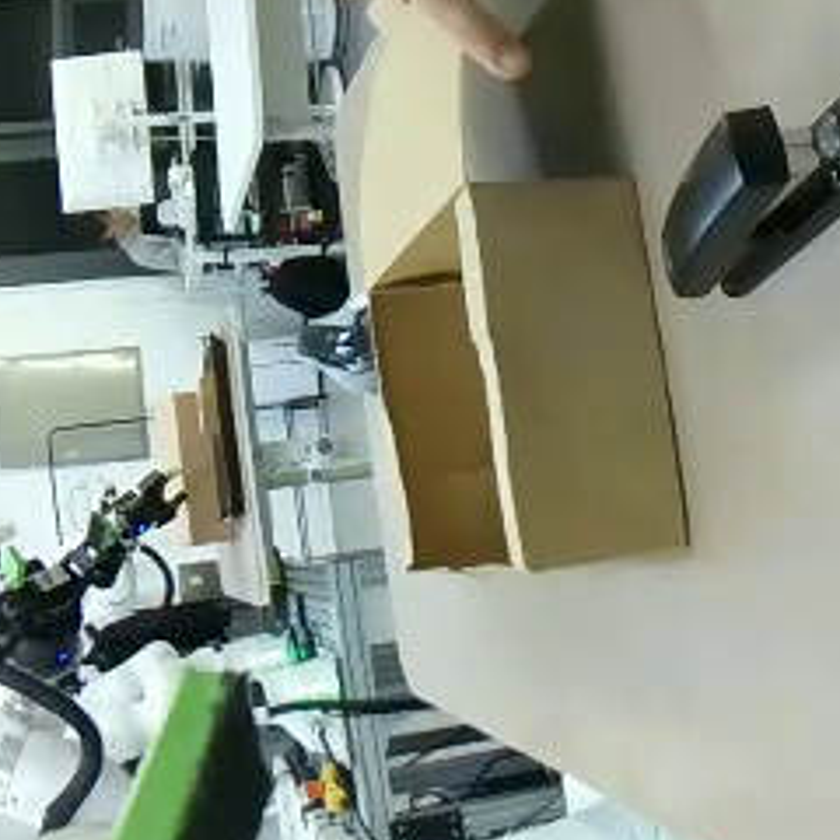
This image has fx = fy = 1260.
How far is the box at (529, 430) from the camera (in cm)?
57.6
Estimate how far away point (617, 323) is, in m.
0.589
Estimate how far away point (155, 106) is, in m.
5.043
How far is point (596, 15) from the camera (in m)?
0.629
